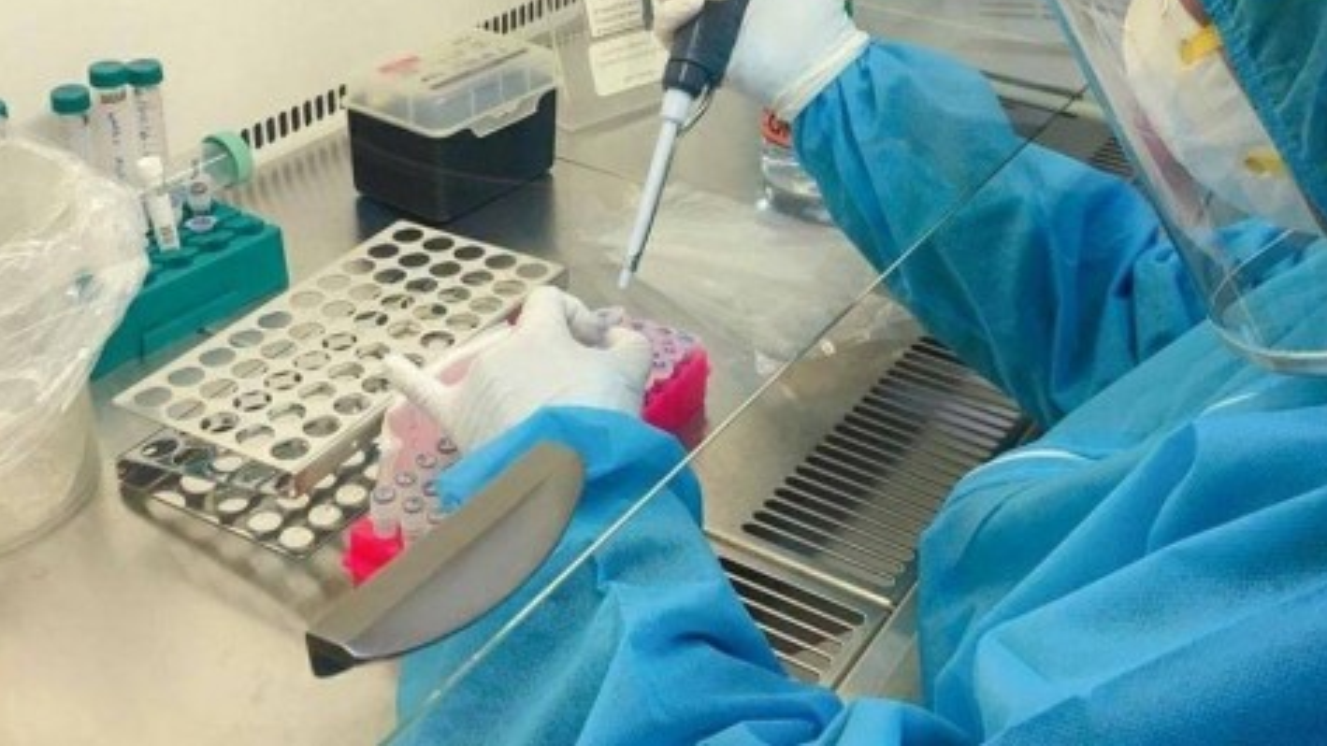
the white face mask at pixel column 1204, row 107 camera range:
1.0 m
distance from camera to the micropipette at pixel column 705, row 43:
1.3 m
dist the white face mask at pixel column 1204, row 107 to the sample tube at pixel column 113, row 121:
0.6 m
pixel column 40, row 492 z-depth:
1.1 m
